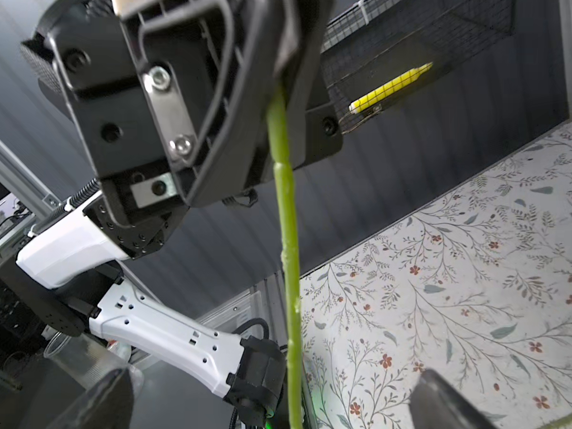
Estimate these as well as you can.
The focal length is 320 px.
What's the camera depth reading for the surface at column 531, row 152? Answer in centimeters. 63.7 cm
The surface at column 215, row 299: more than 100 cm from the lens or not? No
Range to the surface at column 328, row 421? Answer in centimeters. 47.5 cm
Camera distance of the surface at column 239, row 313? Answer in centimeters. 74.3 cm
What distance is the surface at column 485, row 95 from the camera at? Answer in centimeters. 68.4 cm
